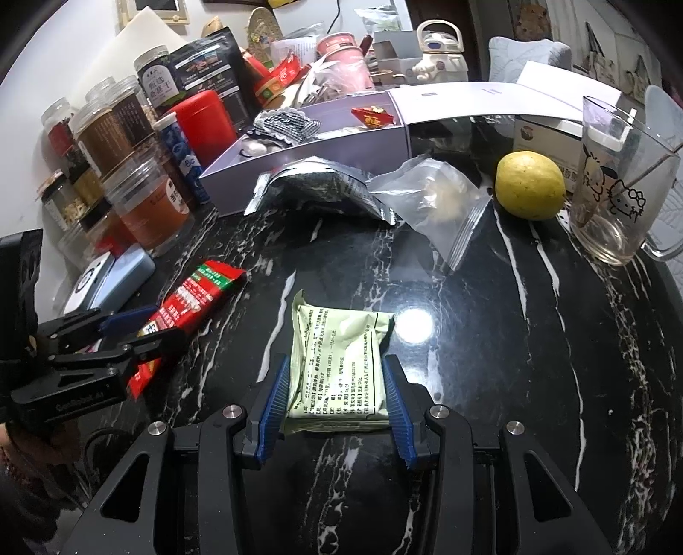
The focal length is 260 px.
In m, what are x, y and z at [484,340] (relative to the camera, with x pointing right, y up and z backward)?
(0.079, -0.026, -0.123)

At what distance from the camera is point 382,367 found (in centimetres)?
11.4

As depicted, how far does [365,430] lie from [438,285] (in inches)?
3.70

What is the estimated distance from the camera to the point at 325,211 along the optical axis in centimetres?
22.6

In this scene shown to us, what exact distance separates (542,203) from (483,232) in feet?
0.174

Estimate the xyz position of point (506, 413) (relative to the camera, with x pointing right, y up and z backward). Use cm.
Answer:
(8.1, -5.8, -9.6)

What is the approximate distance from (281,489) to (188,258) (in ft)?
0.783

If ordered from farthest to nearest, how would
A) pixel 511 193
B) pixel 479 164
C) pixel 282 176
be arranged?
pixel 479 164 → pixel 282 176 → pixel 511 193

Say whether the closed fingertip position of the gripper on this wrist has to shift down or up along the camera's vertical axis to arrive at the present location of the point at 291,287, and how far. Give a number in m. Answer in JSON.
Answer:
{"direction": "up", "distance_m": 0.039}

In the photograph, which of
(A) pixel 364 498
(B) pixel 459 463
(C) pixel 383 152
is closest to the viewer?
(B) pixel 459 463

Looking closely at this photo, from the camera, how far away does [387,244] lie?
0.607 feet

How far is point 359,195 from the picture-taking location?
0.623 ft

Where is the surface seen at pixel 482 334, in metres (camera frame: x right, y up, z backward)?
(0.079, -0.023, -0.125)

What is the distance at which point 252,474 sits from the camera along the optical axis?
10.7 cm

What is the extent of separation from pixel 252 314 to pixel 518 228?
21.0 centimetres

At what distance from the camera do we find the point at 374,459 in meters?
0.102

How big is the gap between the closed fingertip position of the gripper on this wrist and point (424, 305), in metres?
0.060

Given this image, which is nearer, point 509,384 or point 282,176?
point 509,384

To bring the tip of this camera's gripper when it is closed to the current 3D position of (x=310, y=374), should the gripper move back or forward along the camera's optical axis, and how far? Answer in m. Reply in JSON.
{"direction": "back", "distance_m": 0.018}

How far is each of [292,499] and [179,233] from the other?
0.992ft

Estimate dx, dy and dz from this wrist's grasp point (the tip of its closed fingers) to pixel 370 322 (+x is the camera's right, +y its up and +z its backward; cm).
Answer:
(1.7, 2.0, -0.3)

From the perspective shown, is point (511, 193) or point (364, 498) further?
point (511, 193)

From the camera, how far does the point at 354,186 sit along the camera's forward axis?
0.189 metres

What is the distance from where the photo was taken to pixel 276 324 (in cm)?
16.5

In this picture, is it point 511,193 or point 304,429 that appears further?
point 511,193

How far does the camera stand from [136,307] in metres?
0.226

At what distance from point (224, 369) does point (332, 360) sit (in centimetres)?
8.1
